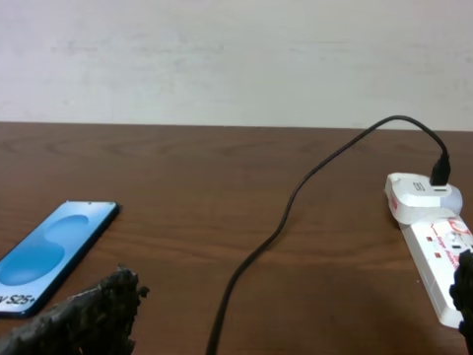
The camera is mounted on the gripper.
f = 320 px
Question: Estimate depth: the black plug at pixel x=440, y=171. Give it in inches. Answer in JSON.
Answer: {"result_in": 12.9}

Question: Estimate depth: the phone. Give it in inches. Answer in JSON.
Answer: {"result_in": 11.2}

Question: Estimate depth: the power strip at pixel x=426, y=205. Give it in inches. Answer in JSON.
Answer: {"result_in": 12.7}

